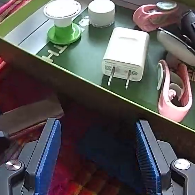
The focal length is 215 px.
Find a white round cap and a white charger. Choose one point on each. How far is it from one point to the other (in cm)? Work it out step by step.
White round cap: at (102, 12), depth ≈ 20.4 cm
White charger: at (126, 54), depth ≈ 16.3 cm
Offset across the image ≈ 4.7 cm
Depth offset = 20.4 − 16.3 = 4.1 cm
Distance = √(offset across the image² + depth offset²) = √(4.7² + 4.1²) = 6.2 cm
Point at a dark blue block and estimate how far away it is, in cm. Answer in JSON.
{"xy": [114, 153], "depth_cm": 12.4}
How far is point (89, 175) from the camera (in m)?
0.127
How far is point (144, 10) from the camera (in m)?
0.204
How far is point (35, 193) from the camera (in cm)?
6.9
